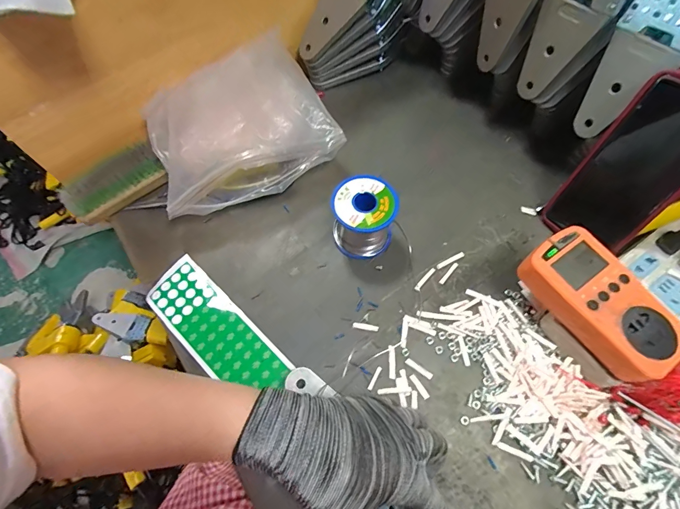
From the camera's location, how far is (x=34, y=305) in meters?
1.26

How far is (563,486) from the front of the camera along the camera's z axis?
29.6cm

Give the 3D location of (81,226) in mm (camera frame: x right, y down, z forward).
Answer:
(-979, -108, 1352)

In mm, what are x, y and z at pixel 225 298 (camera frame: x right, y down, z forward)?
(-119, 46, 371)

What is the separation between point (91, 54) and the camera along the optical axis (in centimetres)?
35.4

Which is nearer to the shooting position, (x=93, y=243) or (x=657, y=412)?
(x=657, y=412)

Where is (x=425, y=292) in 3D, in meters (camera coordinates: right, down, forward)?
(0.090, 0.040, 0.375)

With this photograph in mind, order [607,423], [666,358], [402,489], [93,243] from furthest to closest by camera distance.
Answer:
[93,243]
[607,423]
[666,358]
[402,489]

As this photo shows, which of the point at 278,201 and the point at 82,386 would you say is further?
the point at 278,201

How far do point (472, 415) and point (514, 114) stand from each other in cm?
38.8

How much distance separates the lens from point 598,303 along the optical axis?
0.29 meters

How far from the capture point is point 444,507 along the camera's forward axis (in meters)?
0.24

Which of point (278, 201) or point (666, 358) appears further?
point (278, 201)

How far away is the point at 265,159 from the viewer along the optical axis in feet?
1.21

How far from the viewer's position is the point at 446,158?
1.516 feet

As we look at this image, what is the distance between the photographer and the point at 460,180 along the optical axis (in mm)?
447

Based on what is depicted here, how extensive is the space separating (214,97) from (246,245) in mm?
159

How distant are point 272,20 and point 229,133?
0.636 feet

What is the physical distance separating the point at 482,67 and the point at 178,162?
369 millimetres

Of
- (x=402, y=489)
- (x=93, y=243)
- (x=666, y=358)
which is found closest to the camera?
(x=402, y=489)

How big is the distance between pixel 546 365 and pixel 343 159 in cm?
30.8

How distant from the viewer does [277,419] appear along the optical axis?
22.8 cm

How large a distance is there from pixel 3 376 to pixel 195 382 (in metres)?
0.12
